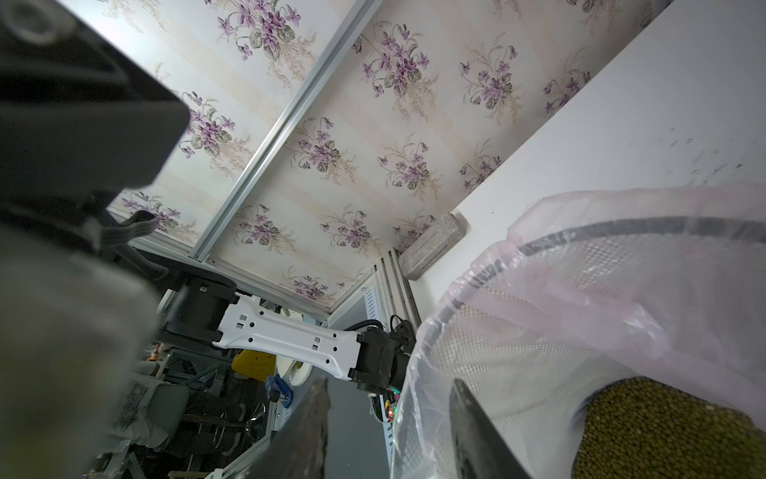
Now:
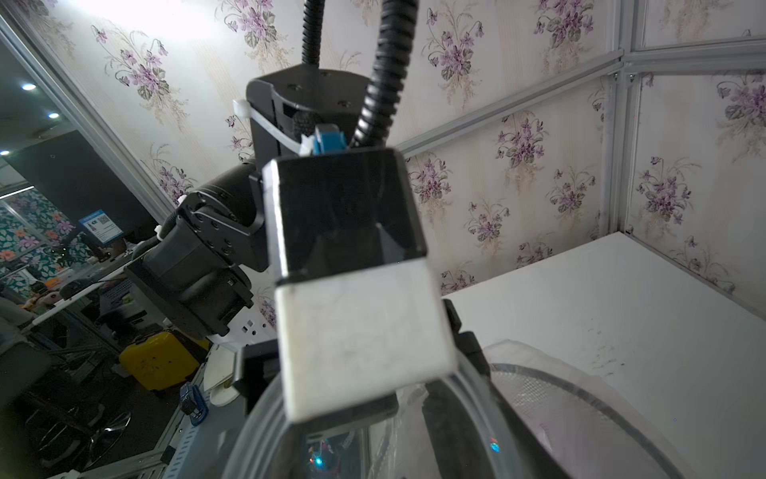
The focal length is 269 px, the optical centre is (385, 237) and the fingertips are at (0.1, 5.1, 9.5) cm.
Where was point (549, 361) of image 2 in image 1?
[622, 199]
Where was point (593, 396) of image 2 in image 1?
[734, 221]
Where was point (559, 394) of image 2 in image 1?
[655, 245]
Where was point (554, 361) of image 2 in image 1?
[632, 194]
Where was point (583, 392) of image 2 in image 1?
[711, 221]
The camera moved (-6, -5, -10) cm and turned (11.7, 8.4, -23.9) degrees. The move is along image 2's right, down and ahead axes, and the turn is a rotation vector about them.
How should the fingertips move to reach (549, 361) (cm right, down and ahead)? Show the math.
In image 1: (622, 199)
Lens distortion: small, but non-square pixels can throw off triangulation
Depth by eye ≈ 25.0 cm
Right of the camera ≈ 15.2 cm
Down from the camera ≈ 10.8 cm
From the fingertips = (right, down, depth) - fingertips = (15.2, 10.8, 25.0) - (0.1, 5.1, 9.5) = (15.1, 5.7, 15.5) cm
Between the fingers? no
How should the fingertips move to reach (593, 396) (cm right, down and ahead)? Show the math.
In image 1: (734, 221)
Lens distortion: small
Corrected for the turn = (734, 221) rotated by (-11.7, -8.4, 23.9) degrees = (630, 395)
Disparity in x = 630 - 593 = 37 px
Pixels from centre = 630 - 385 = 245 px
Depth = (focal length * move right - pixels from centre * move ahead) / disparity = (269 * (-6) - 245 * (-10)) / 37 = (-1614 - (-2450)) / 37 = 836 / 37 = 22.6 cm
Right of the camera ≈ 17.5 cm
Down from the camera ≈ 12.4 cm
From the fingertips = (right, down, depth) - fingertips = (17.5, 12.4, 22.6) - (0.1, 5.1, 9.5) = (17.4, 7.3, 13.1) cm
Between the fingers? no
